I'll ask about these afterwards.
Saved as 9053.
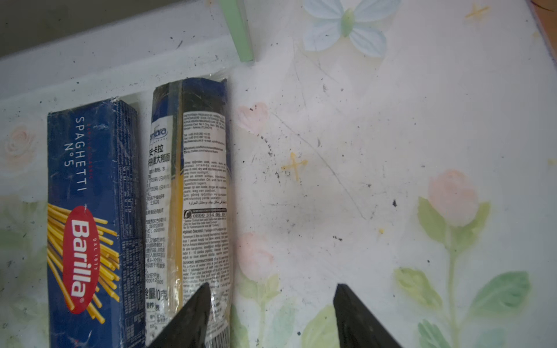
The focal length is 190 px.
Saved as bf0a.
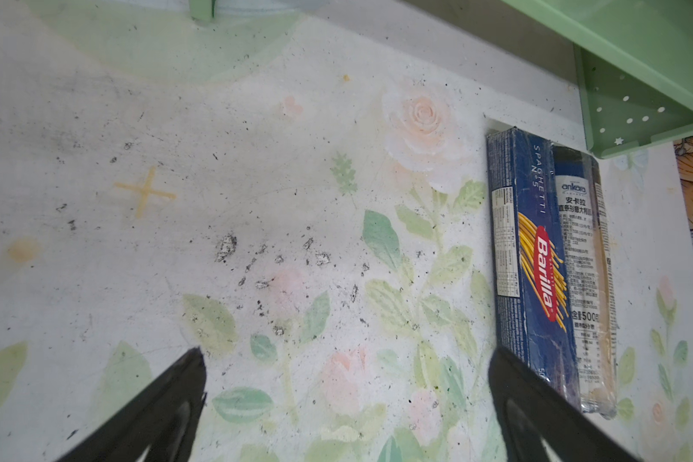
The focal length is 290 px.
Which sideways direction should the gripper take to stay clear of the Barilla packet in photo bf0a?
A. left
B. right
A. left

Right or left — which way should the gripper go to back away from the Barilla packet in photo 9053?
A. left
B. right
B. right

